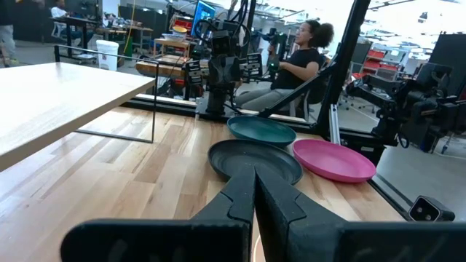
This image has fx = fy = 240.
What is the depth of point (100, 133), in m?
0.540
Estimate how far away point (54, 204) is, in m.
0.321
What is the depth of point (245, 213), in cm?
6.1
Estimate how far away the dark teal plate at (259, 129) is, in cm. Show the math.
Actual size ≈ 20.0 cm
Opposite edges: (227, 122), (296, 137)
Apparent size = √((296 − 227)² + (137 − 122)²) = 71 px
Depth = focal length × actual size / apparent size = 240 × 20.0 / 71 = 67.6 cm
